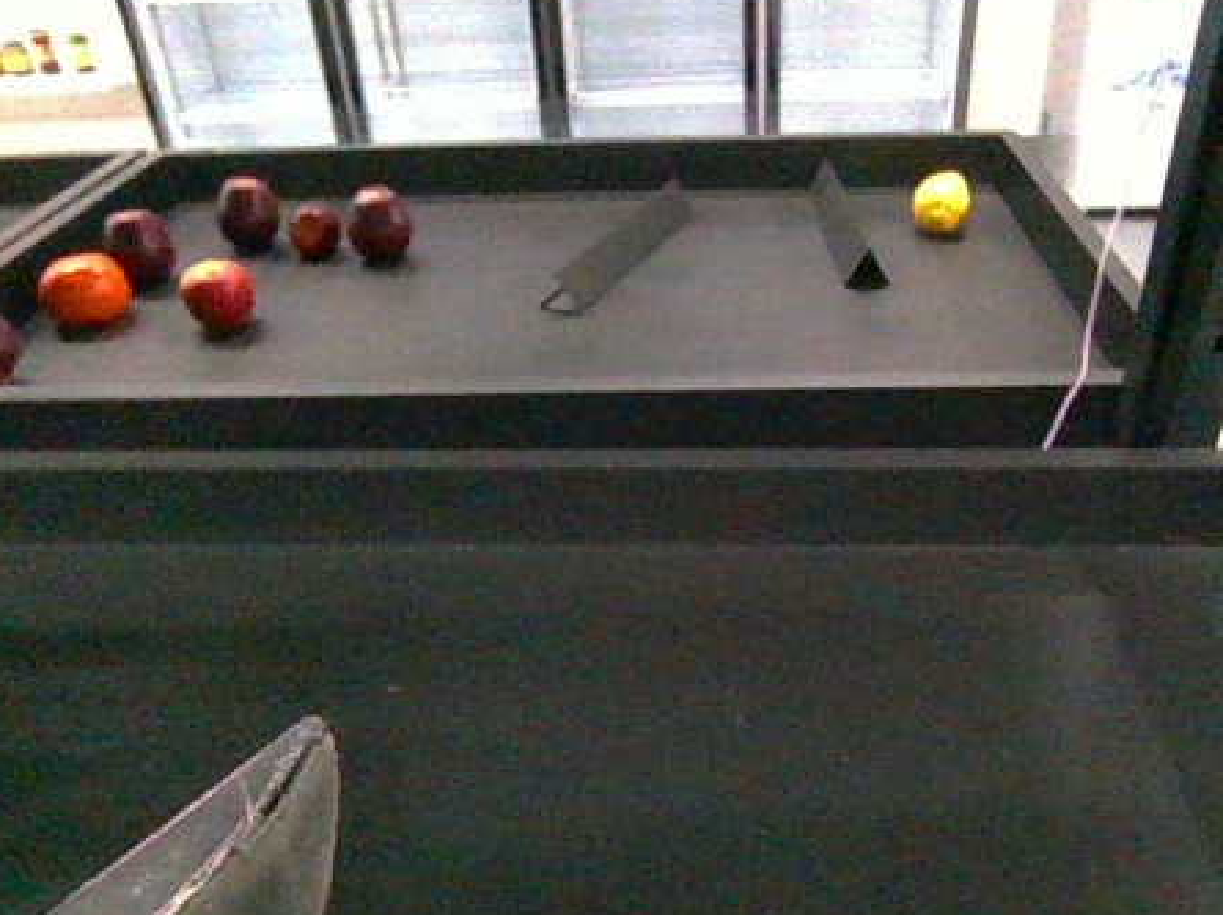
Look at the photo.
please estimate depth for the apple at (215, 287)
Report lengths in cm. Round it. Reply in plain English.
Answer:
In camera coordinates, the apple at (215, 287) has a depth of 117 centimetres.
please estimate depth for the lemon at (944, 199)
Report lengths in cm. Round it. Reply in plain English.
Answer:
In camera coordinates, the lemon at (944, 199) has a depth of 136 centimetres.
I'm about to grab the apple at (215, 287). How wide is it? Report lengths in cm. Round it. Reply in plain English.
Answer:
Edge to edge, the apple at (215, 287) spans 7 centimetres.
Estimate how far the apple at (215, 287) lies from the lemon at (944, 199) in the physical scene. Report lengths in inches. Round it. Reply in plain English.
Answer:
The vector from the lemon at (944, 199) to the apple at (215, 287) has a length of 34 inches.
